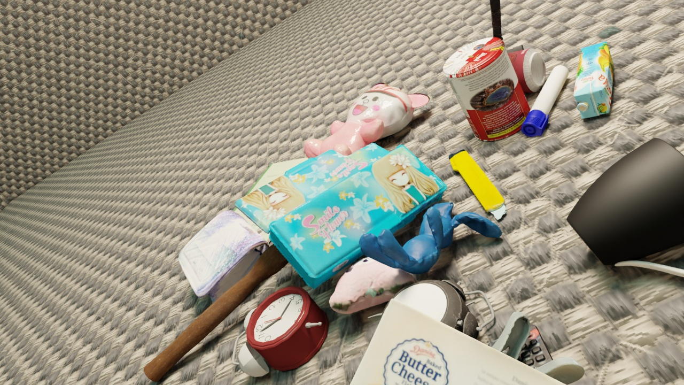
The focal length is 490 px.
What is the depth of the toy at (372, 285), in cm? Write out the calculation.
Edge pixels: (337, 312), (397, 268)
Real size ≈ 8.8 cm
Apparent size = √((397 - 337)² + (312 - 268)²) = 74 px
Distance from the camera = focal length × real size / apparent size = 490 × 8.8 / 74 = 58.3 cm
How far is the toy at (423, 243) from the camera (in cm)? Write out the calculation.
Edge pixels: (359, 243), (501, 231)
Real size ≈ 15.9 cm
Apparent size = √((501 - 359)² + (243 - 231)²) = 143 px
Distance from the camera = focal length × real size / apparent size = 490 × 15.9 / 143 = 54.5 cm
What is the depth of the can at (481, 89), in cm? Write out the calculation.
Edge pixels: (467, 43), (506, 137)
Real size ≈ 14.3 cm
Apparent size = √((506 - 467)² + (137 - 43)²) = 102 px
Distance from the camera = focal length × real size / apparent size = 490 × 14.3 / 102 = 68.7 cm
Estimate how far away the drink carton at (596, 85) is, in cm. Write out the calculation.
Edge pixels: (597, 43), (590, 118)
Real size ≈ 9.8 cm
Apparent size = √((597 - 590)² + (118 - 43)²) = 75 px
Distance from the camera = focal length × real size / apparent size = 490 × 9.8 / 75 = 64.0 cm
